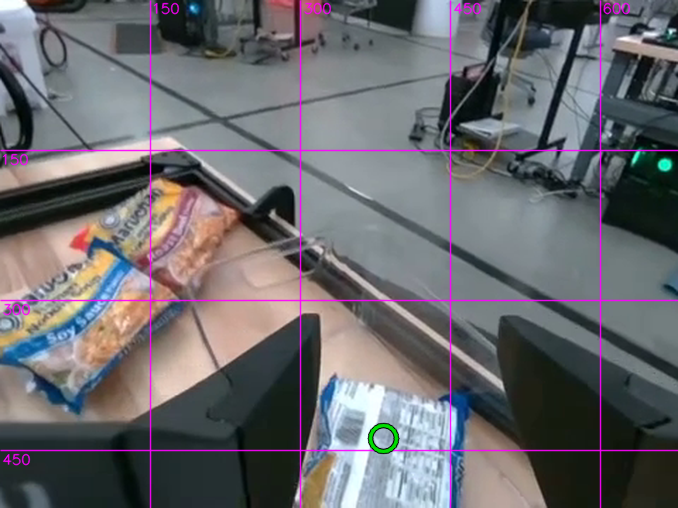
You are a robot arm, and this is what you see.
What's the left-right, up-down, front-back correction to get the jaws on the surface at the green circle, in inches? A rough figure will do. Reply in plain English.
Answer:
Shift 0 inches left, 5 inches down and 4 inches forward.
